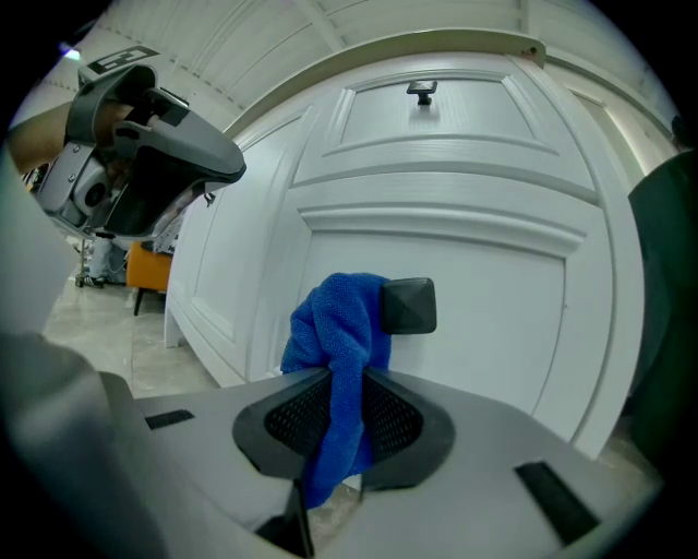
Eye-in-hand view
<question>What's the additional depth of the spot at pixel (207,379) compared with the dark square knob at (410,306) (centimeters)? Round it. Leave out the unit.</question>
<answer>15</answer>
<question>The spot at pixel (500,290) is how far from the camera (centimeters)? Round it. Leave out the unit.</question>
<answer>8</answer>
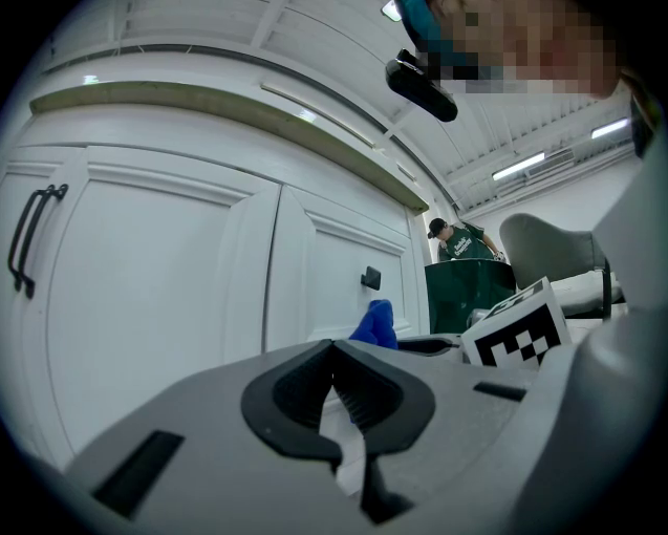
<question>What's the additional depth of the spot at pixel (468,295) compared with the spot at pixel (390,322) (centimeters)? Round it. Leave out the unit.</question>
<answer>45</answer>
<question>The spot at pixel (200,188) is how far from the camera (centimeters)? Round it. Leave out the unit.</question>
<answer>12</answer>
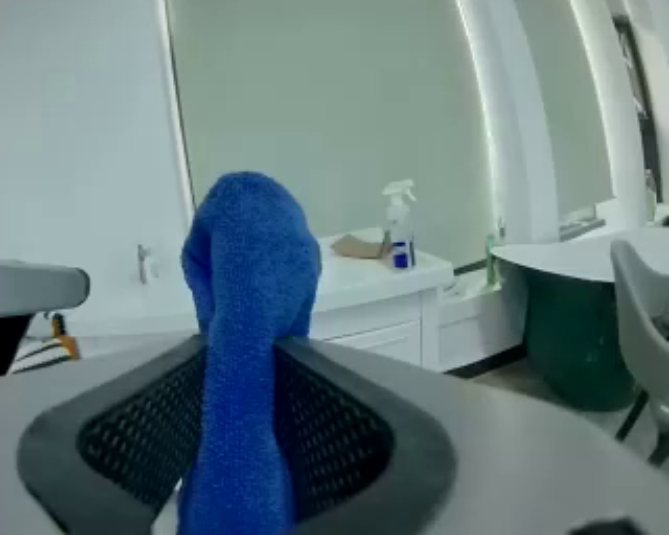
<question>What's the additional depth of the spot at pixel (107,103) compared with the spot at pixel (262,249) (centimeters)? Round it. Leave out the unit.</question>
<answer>82</answer>
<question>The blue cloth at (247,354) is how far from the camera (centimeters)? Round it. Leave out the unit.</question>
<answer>10</answer>
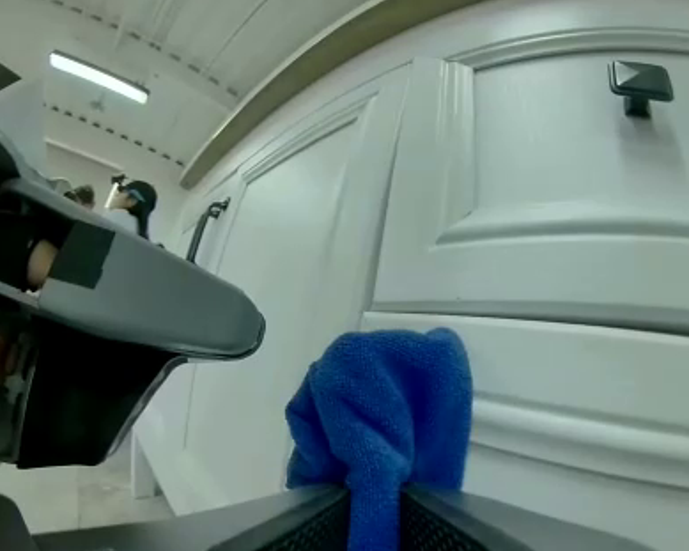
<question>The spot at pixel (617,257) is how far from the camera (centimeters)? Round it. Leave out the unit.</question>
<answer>7</answer>
